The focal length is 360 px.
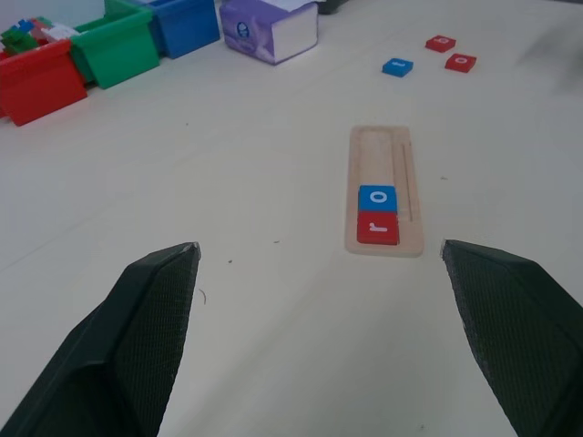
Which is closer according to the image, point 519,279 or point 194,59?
point 519,279

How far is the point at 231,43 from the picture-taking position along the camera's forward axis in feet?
2.06

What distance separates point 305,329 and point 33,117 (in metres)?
0.54

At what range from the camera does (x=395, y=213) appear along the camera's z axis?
0.32m

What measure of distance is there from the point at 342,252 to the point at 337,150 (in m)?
0.14

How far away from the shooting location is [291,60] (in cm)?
57.9

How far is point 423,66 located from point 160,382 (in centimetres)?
55.1

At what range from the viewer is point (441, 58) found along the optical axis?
20.68 inches

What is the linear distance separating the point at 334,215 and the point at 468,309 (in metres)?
0.24

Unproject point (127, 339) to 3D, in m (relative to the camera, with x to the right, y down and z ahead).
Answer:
(-0.028, 0.021, 0.062)

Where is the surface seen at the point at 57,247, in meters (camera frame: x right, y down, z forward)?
(-0.230, 0.027, 0.351)

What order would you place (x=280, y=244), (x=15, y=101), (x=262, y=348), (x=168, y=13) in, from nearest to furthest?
(x=262, y=348) < (x=280, y=244) < (x=15, y=101) < (x=168, y=13)

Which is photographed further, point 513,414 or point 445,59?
point 445,59

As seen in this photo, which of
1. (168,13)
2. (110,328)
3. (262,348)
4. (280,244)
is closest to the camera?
(110,328)

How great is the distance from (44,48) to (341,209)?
49.4 centimetres

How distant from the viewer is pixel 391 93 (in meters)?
0.47

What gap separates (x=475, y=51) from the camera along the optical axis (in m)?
0.53

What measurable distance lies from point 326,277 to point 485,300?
20.9 cm

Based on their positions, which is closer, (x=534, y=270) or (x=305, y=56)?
(x=534, y=270)

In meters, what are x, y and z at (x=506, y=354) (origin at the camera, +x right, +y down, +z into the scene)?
(0.045, 0.029, 0.075)

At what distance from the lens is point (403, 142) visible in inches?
15.73

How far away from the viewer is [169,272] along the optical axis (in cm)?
8.2

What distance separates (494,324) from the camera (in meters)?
0.08
